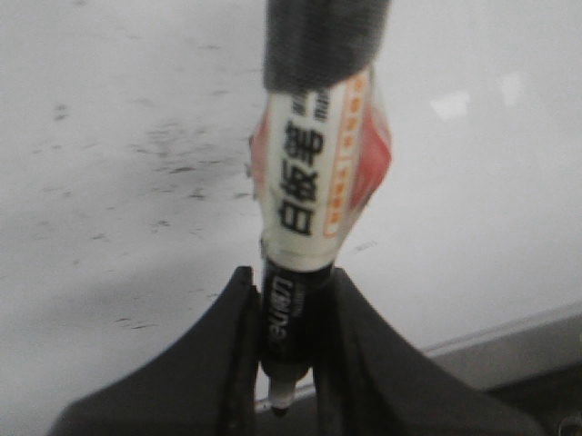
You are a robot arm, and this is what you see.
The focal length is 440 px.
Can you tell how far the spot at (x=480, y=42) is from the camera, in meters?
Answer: 0.171 meters.
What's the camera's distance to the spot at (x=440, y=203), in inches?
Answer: 9.1 inches.
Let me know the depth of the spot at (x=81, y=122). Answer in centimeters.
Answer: 16.7 centimeters.
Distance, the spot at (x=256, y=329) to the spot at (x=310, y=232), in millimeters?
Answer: 34 millimeters.
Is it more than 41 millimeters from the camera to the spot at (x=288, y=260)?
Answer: Yes.
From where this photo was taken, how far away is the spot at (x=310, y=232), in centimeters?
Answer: 8.5 centimeters.
